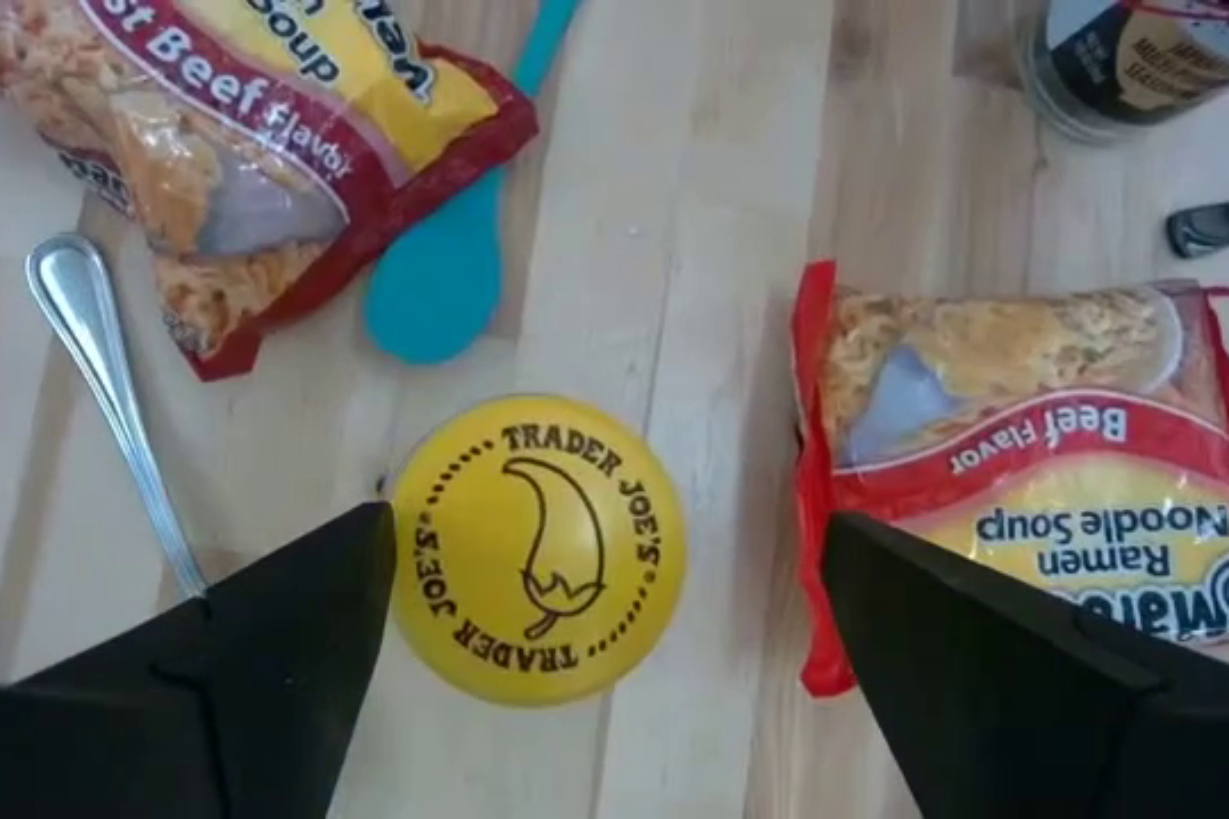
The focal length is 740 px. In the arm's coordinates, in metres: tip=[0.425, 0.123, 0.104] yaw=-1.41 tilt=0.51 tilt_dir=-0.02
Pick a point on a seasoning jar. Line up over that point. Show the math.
Seasoning jar: pixel (538, 547)
Where the gripper would land: (608, 536)
Gap right in the image ≈ -0.011 m
Gap up in the image ≈ -0.002 m
Image right, in the arm's axes = (cos(yaw), sin(yaw)) = (cos(-1.41), sin(-1.41)) = (0.160, -0.987)
Image up, in the arm's axes = (-sin(yaw), cos(yaw)) = (0.987, 0.160)
Move = gap right × image right + gap up × image up = -0.011 × (0.160, -0.987) + (-0.002) × (0.987, 0.160) = (-0.004, 0.011) m
Target = tip + move = (0.425, 0.123) + (-0.004, 0.011) = (0.421, 0.134) m
Length of the move = √((-0.004)² + 0.011²) = 0.012 m
Lined up to begin with (within 0.02 m)? 0.012 < 0.02, so yes
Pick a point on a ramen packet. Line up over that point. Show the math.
Ramen packet: pixel (1027, 444)
Where the gripper would land: (608, 536)
Gap right in the image ≈ 0.123 m
Gap up in the image ≈ 0.021 m
Image right, in the arm's axes = (cos(yaw), sin(yaw)) = (cos(-1.41), sin(-1.41)) = (0.160, -0.987)
Image up, in the arm's axes = (-sin(yaw), cos(yaw)) = (0.987, 0.160)
Move = gap right × image right + gap up × image up = 0.123 × (0.160, -0.987) + 0.021 × (0.987, 0.160) = (0.040, -0.118) m
Target = tip + move = (0.425, 0.123) + (0.040, -0.118) = (0.465, 0.005) m
Length of the move = √(0.040² + (-0.118)²) = 0.125 m
Lined up to begin with (within 0.02 m)? 0.125 ≥ 0.02, so no
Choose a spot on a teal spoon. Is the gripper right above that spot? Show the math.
Teal spoon: pixel (454, 240)
Where the gripper would land: (608, 536)
Gap right in the image ≈ -0.027 m
Gap up in the image ≈ 0.083 m
Image right, in the arm's axes = (cos(yaw), sin(yaw)) = (cos(-1.41), sin(-1.41)) = (0.160, -0.987)
Image up, in the arm's axes = (-sin(yaw), cos(yaw)) = (0.987, 0.160)
Move = gap right × image right + gap up × image up = -0.027 × (0.160, -0.987) + 0.083 × (0.987, 0.160) = (0.078, 0.040) m
Target = tip + move = (0.425, 0.123) + (0.078, 0.040) = (0.503, 0.163) m
Length of the move = √(0.078² + 0.040²) = 0.088 m
Lined up (within 0.02 m)? 0.088 ≥ 0.02, so no
